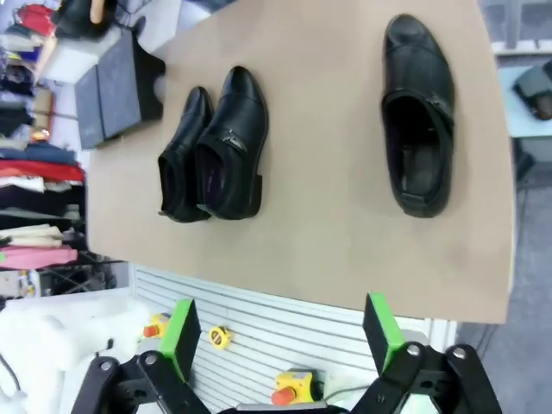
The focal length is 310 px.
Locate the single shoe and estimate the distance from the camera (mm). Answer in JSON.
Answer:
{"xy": [418, 129], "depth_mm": 321}

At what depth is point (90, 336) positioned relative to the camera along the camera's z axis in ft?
2.55

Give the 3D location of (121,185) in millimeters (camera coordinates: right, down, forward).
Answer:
(-445, -80, 831)

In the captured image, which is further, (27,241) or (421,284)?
(27,241)

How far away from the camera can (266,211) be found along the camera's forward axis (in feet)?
1.69

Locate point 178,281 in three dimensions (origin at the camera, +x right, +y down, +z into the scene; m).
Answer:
(-0.286, 0.206, 0.890)

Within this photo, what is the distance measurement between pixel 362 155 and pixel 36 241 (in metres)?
1.91

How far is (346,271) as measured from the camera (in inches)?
16.97

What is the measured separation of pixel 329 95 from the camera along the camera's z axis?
0.44 metres

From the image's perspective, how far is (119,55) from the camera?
0.66 m

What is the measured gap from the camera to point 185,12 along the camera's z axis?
7.274ft

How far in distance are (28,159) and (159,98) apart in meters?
1.35

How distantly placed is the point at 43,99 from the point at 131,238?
245.50 inches

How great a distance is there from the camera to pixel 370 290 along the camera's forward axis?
1.344ft

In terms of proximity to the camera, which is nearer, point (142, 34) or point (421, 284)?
point (421, 284)

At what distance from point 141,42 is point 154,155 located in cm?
272.7

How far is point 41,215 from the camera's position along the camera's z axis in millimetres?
1516

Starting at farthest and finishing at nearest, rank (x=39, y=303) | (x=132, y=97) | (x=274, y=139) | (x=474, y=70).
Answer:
(x=39, y=303) > (x=132, y=97) > (x=274, y=139) > (x=474, y=70)
